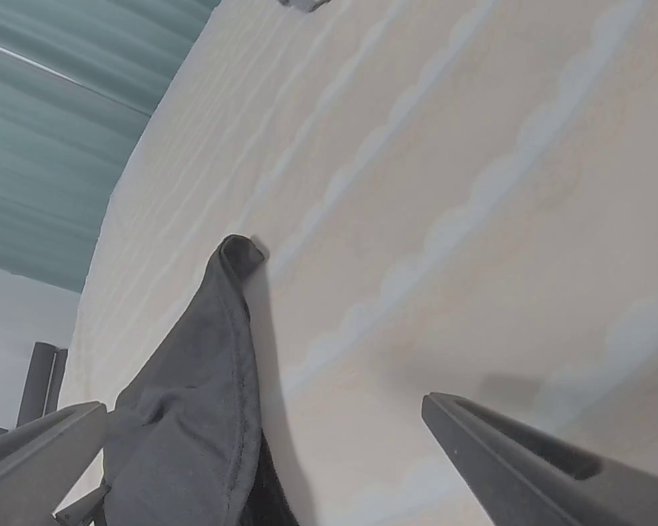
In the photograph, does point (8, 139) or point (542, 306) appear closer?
point (542, 306)

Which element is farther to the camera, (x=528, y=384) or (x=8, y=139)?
(x=8, y=139)

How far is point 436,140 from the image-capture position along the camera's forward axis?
16.4 cm

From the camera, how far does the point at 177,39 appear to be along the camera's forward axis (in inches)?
48.39

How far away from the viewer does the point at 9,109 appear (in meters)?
1.119

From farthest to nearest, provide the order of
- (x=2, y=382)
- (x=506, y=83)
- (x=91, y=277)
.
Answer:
(x=2, y=382)
(x=91, y=277)
(x=506, y=83)

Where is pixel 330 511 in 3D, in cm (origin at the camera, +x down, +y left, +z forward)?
(11.2, -0.5, 14.2)

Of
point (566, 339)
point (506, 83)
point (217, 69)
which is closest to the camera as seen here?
point (566, 339)

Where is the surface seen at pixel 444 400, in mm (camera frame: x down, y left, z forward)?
(38, -33, 94)

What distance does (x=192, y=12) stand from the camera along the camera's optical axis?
3.820ft

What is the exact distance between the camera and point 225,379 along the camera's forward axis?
204 mm

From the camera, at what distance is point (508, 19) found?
14.4cm

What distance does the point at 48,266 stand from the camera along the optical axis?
191.2cm

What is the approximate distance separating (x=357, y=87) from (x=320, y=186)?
0.075 meters

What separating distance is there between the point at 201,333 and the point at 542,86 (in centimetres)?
24.3

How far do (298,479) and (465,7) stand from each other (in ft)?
0.878

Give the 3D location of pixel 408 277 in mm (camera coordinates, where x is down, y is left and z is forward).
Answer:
(6, -35, 156)

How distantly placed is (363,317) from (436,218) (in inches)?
2.23

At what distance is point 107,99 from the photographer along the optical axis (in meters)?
1.299

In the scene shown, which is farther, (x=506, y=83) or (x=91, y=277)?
(x=91, y=277)

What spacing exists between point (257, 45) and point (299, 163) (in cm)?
28.9

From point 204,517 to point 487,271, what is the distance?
0.639ft

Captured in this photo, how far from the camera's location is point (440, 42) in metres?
0.176
